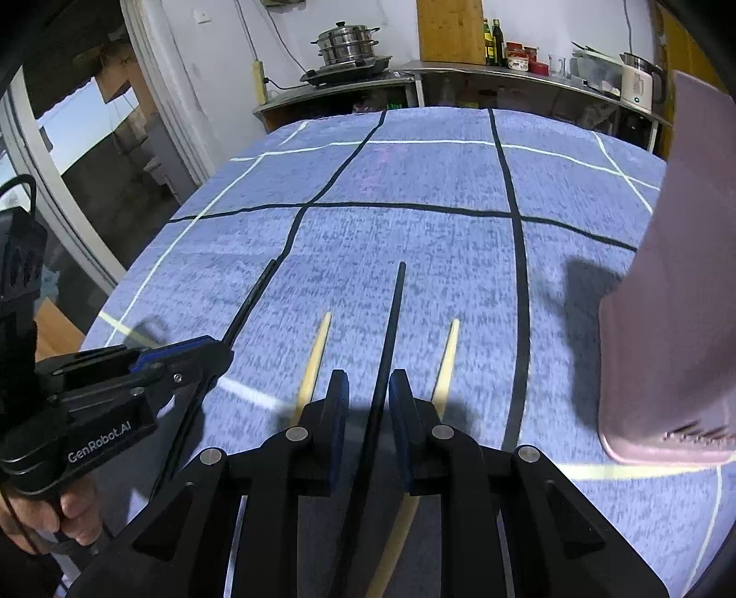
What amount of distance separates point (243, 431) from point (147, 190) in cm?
378.3

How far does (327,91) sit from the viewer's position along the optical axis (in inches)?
34.39

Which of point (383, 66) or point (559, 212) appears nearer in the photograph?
point (559, 212)

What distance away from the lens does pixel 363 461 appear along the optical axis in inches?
4.22

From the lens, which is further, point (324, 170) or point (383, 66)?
point (383, 66)

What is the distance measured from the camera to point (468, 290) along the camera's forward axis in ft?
0.481

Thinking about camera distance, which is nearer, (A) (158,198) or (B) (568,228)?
(B) (568,228)

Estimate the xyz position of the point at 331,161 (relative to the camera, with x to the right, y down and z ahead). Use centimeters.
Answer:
(-3.8, -16.6, 28.6)

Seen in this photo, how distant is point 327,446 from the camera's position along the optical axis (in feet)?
0.245

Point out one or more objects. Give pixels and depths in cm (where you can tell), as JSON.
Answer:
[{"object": "pink utensil holder", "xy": [676, 294]}, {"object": "pale wooden chopstick", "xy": [315, 359], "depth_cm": 14.2}]

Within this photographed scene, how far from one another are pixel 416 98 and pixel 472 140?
837 millimetres

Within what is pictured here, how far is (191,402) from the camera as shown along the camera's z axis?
0.458ft

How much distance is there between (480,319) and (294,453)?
0.107 meters

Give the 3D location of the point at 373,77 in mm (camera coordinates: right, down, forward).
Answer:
(32, -925, 846)

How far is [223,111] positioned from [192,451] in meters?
1.262

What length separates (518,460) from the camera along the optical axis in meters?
0.061

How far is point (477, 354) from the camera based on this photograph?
0.125 metres

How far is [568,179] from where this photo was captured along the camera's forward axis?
0.195 meters
